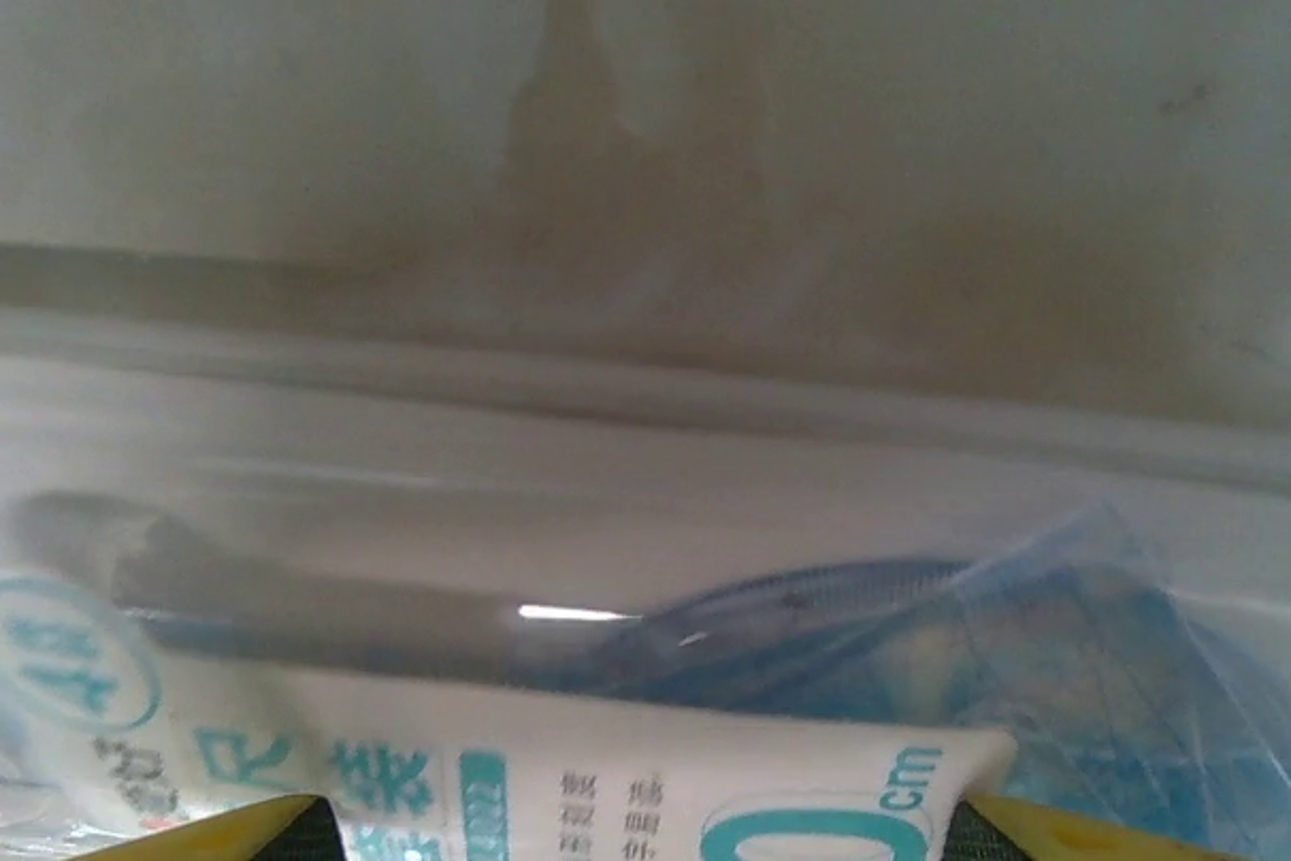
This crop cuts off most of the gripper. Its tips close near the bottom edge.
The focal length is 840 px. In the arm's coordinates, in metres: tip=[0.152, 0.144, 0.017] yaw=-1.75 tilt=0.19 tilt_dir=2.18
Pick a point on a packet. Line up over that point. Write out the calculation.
Packet: pixel (599, 800)
Spot straight below the gripper: (649, 825)
Gap right in the image ≈ -0.006 m
Gap up in the image ≈ 0.003 m
Image right, in the arm's axes = (cos(yaw), sin(yaw)) = (cos(-1.75), sin(-1.75)) = (-0.178, -0.984)
Image up, in the arm's axes = (-sin(yaw), cos(yaw)) = (0.984, -0.178)
Move = gap right × image right + gap up × image up = -0.006 × (-0.178, -0.984) + 0.003 × (0.984, -0.178) = (0.004, 0.005) m
New position = tip + move = (0.152, 0.144) + (0.004, 0.005) = (0.156, 0.149) m
Distance to move = √(0.004² + 0.005²) = 0.006 m
Already lined up (within 0.02 m)? 0.006 < 0.02, so yes
